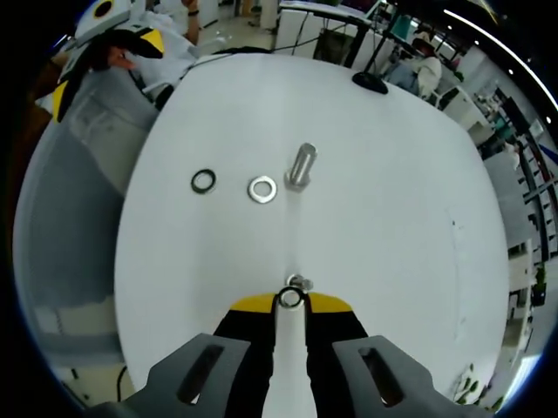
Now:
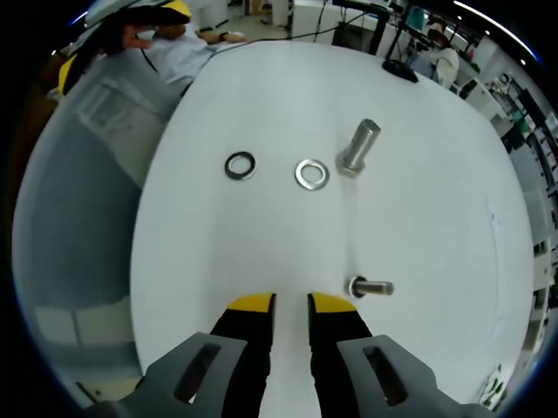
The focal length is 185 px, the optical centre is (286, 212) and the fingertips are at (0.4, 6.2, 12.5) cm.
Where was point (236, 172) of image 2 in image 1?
[200, 187]
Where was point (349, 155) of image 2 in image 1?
[294, 173]
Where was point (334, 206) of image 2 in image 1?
[280, 218]
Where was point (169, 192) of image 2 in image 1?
[146, 204]
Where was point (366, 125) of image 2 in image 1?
[305, 149]
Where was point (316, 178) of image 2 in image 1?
[266, 193]
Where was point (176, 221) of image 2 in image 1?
[152, 229]
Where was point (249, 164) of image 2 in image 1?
[211, 180]
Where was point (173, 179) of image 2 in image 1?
[150, 192]
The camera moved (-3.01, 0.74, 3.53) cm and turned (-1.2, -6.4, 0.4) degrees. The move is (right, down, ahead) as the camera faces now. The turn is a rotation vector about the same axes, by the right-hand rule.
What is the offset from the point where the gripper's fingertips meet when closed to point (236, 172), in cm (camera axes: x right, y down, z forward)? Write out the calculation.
In image 1: (200, 187)
Lens distortion: small
With the camera's turn undone = (200, 187) rotated by (1.2, 6.4, -0.4) degrees = (224, 185)
Parallax in y = 185 − 172 = 13 px
Pixels from centre = 185 − 212 = -27 px
Depth = (focal length × move down − pixels from centre × move ahead) ÷ parallax = (185 × 0.74 − (-27) × 3.53) ÷ 13 = (136.9 − (-95.31)) ÷ 13 = 232.21 ÷ 13 = 17.9 cm
Right of the camera ≈ -5.0 cm
Down from the camera ≈ -4.1 cm
From the fingertips = (right, down, depth) − fingertips = (-5.0, -4.1, 17.9) − (0.4, 6.2, 12.5) = (-5.4, -10.3, 5.4) cm
If I closed now, would that point be between the fingertips? no
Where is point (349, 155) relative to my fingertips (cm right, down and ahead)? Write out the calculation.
In image 1: (294, 173)
Lens distortion: too large to triangulate
Depth by eye ≈ 17.0 cm
Right of the camera ≈ 6.2 cm
Down from the camera ≈ -5.7 cm
From the fingertips = (right, down, depth) − fingertips = (6.2, -5.7, 17.0) − (0.4, 6.2, 12.5) = (5.8, -11.9, 4.5) cm
If I closed now, would that point be between the fingertips? no
